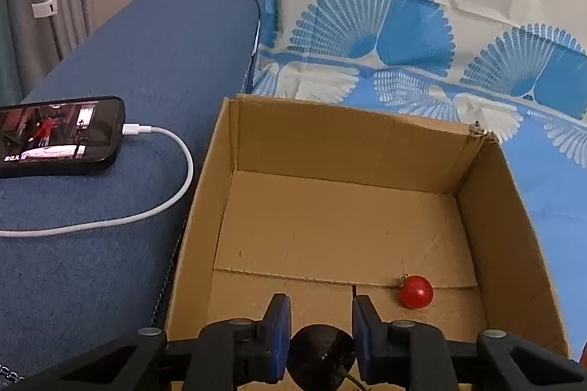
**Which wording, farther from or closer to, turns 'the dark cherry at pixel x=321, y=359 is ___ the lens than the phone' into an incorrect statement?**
Farther from

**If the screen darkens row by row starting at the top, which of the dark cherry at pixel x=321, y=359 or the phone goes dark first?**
The phone

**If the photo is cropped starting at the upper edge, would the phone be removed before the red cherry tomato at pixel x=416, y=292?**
Yes

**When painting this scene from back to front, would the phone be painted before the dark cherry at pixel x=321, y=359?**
Yes

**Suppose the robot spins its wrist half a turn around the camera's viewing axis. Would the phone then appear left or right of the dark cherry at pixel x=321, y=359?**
Right

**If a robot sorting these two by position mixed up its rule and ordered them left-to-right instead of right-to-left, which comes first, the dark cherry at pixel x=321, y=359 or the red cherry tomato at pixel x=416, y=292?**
The dark cherry

